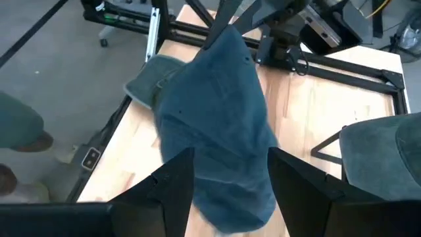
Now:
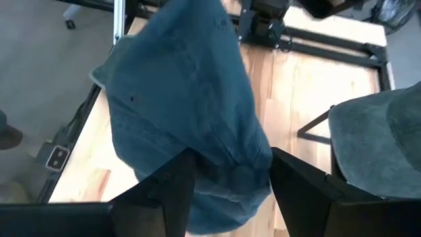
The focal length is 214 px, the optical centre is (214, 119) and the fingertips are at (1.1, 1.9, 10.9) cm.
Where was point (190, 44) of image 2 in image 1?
[223, 74]
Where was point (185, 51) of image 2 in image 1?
[220, 79]
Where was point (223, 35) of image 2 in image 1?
[246, 68]
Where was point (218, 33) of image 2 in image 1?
[243, 66]
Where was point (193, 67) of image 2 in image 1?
[225, 90]
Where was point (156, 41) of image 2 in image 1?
[200, 72]
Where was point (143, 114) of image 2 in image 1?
[187, 123]
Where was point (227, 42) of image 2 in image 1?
[249, 73]
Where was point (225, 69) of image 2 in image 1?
[247, 92]
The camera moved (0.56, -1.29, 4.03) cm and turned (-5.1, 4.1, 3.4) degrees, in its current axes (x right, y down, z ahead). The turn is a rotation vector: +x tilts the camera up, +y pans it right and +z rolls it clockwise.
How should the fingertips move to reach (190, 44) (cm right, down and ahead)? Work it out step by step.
In image 1: (223, 74)
Lens distortion: small
Without the rotation = (223, 74) rotated by (5.1, -4.1, -3.4) degrees = (204, 54)
Parallax in x = 204 - 190 = 14 px
Pixels from centre = 204 - 214 = -10 px
Depth = (focal length * move right - pixels from centre * move ahead) / parallax = (214 * 0.56 - (-10) * 4.03) / 14 = (119.84 - (-40.3)) / 14 = 160.14 / 14 = 11.4 cm
Right of the camera = (x - centre x) * depth / focal length = (190 - 214) * 11.4 / 214 = -1.3 cm
Down from the camera = (y - centre y) * depth / focal length = (44 - 119) * 11.4 / 214 = -4.0 cm
From the fingertips = (right, down, depth) - fingertips = (-1.3, -4.0, 11.4) - (1.1, 1.9, 10.9) = (-2.4, -5.9, 0.5) cm
Is that point where the fingertips would close? no
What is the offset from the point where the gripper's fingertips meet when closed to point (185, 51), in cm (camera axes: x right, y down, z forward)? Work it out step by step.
In image 1: (220, 79)
Lens distortion: small
Without the rotation = (220, 79) rotated by (5.1, -4.1, -3.4) degrees = (202, 59)
Parallax in x = 202 - 185 = 17 px
Pixels from centre = 202 - 214 = -12 px
Depth = (focal length * move right - pixels from centre * move ahead) / parallax = (214 * 0.56 - (-12) * 4.03) / 17 = (119.84 - (-48.36)) / 17 = 168.2 / 17 = 9.9 cm
Right of the camera = (x - centre x) * depth / focal length = (185 - 214) * 9.9 / 214 = -1.3 cm
Down from the camera = (y - centre y) * depth / focal length = (51 - 119) * 9.9 / 214 = -3.1 cm
From the fingertips = (right, down, depth) - fingertips = (-1.3, -3.1, 9.9) - (1.1, 1.9, 10.9) = (-2.4, -5.0, -1.0) cm
Is that point where the fingertips would close? no
